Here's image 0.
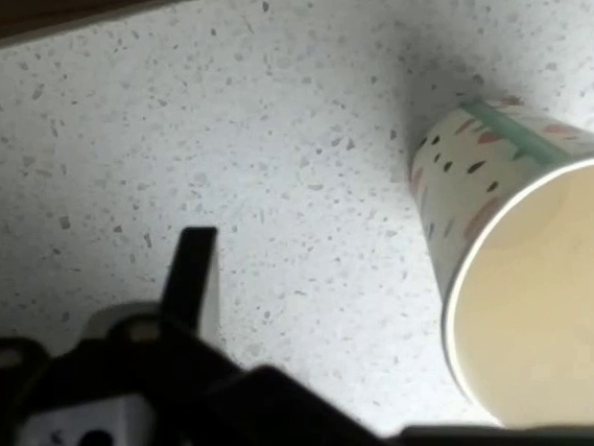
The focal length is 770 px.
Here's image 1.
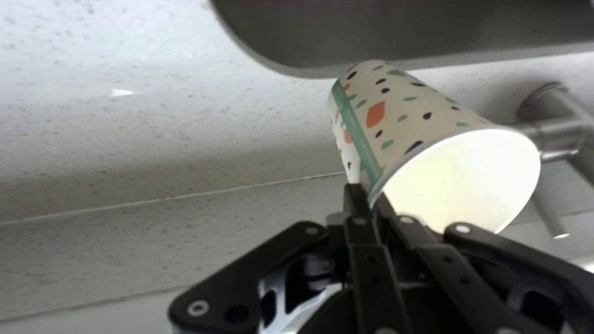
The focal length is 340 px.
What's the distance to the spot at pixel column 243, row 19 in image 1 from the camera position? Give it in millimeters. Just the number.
277
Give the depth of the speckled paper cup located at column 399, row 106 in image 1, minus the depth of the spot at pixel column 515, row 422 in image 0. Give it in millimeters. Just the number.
-52
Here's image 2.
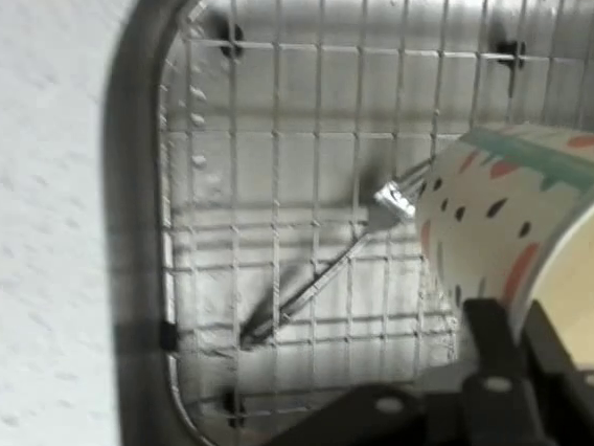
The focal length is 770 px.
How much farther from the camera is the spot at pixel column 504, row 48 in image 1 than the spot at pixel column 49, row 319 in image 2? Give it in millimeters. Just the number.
72
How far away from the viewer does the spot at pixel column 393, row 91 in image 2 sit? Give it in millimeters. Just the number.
511
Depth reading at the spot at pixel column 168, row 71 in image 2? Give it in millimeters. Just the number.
473
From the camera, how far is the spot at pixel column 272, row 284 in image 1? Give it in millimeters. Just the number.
99
